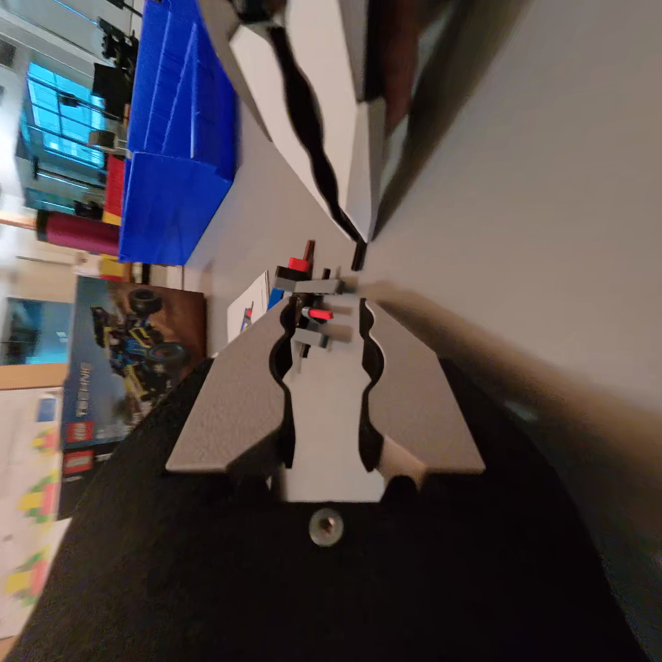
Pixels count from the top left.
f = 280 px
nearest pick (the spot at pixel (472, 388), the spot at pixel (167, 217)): the spot at pixel (472, 388)
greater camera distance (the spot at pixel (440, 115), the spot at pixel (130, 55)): the spot at pixel (130, 55)
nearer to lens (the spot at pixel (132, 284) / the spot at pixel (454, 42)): the spot at pixel (454, 42)
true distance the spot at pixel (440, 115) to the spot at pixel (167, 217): 39.0 cm
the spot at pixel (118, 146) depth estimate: 450.6 cm
